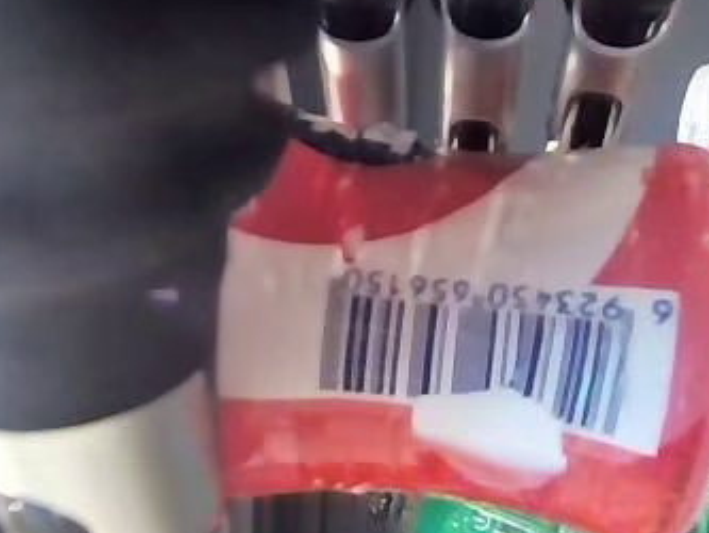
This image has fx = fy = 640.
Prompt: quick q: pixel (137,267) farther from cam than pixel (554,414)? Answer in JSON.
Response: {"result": false}

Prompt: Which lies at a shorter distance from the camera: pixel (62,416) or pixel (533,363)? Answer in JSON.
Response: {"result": "pixel (62,416)"}

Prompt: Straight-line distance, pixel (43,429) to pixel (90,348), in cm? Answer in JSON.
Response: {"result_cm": 1.1}

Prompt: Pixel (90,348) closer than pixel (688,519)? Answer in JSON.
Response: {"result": true}

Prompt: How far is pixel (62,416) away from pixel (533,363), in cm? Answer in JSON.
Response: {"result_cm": 6.1}

